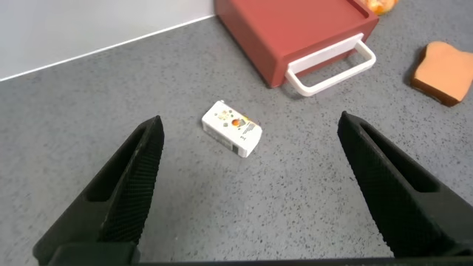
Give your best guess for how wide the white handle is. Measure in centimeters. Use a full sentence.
The white handle is roughly 5.9 centimeters across.

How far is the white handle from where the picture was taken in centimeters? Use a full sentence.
The estimated depth of the white handle from the camera is 37.8 centimeters.

